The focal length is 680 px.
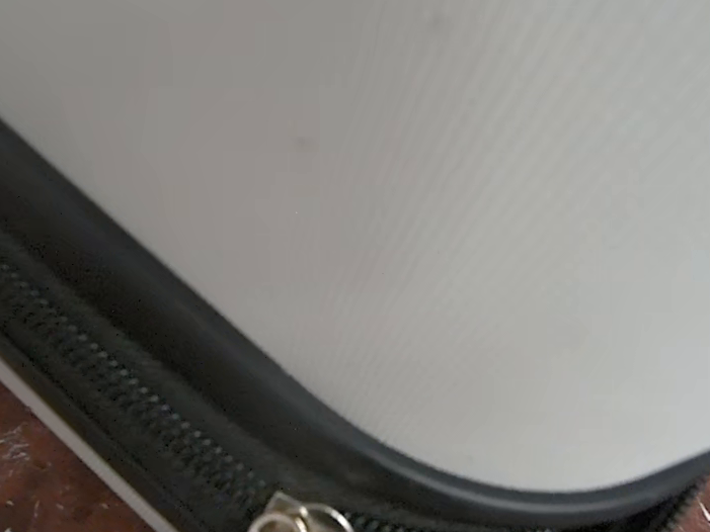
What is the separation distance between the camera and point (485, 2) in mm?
56

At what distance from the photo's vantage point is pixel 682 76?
0.177 feet

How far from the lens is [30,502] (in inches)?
7.08

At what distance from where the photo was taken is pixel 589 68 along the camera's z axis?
0.055 m

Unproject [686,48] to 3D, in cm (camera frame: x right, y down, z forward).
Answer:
(2.4, -1.5, 5.3)

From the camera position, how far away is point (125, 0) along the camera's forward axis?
0.072 m

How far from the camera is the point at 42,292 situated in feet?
0.313

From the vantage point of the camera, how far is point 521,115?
2.29 inches

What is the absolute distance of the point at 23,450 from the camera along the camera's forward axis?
186 mm

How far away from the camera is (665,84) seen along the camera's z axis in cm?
5.4
